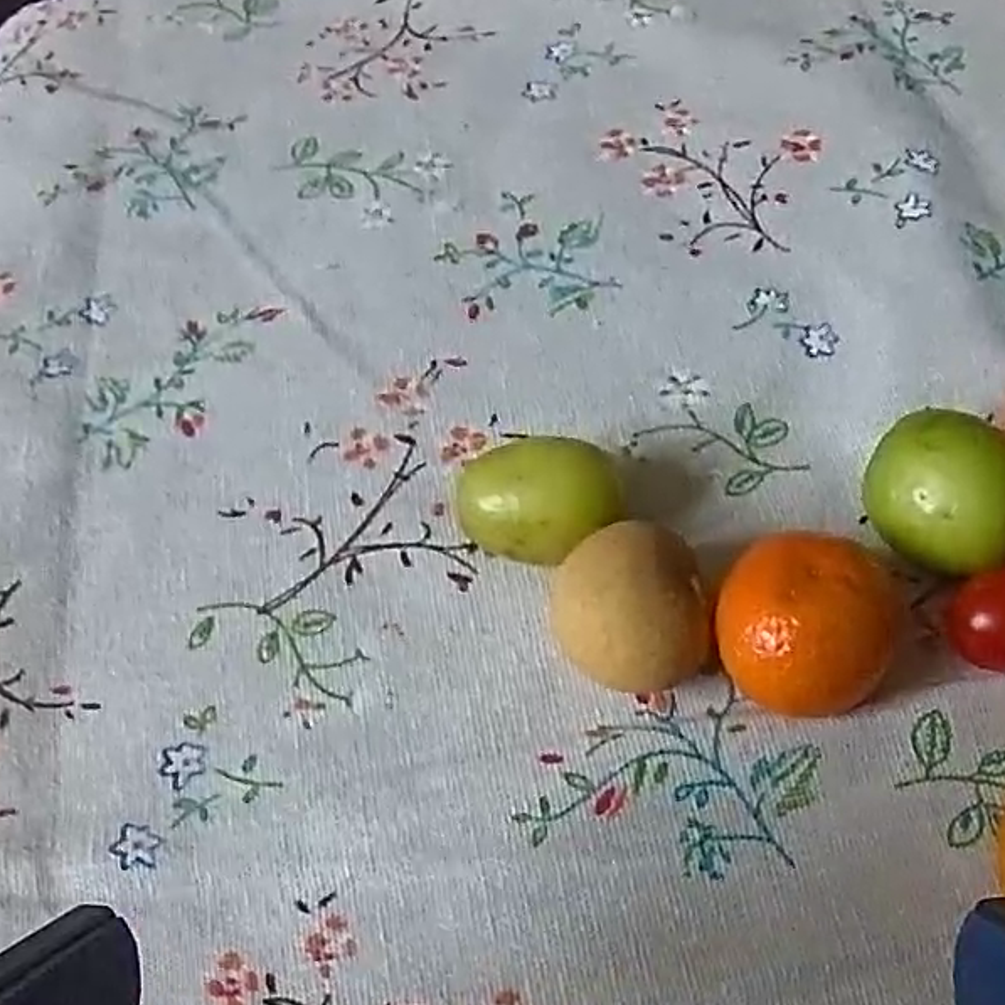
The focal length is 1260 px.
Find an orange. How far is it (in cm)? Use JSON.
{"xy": [803, 608], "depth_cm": 20.0}
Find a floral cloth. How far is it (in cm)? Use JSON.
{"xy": [729, 160], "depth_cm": 29.2}
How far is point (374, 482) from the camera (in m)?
0.251
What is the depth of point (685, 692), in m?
0.222
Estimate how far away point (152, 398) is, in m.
0.267
